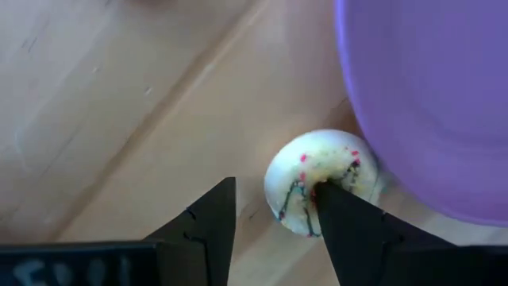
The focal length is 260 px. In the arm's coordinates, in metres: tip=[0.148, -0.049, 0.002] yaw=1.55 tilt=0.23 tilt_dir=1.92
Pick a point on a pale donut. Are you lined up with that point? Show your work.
Pale donut: at (309, 163)
Where the gripper would land: (279, 189)
Error right in the picture ~ 0.013 m
Error up in the picture ~ 0.012 m
Picture right, in the arm's axes = (cos(yaw), sin(yaw)) = (cos(1.55), sin(1.55)) = (0.021, 1.000)
Picture up, in the arm's axes = (-sin(yaw), cos(yaw)) = (-1.000, 0.021)
Move = error right * picture right + error up * picture up = 0.013 * (0.021, 1.000) + 0.012 * (-1.000, 0.021) = (-0.012, 0.013) m
Goal = tip + move = (0.148, -0.049) + (-0.012, 0.013) = (0.136, -0.036) m
Length of the move = sqrt((-0.012)**2 + 0.013**2) = 0.018 m
Lined up (within 0.02 m)? 0.018 < 0.02, so yes
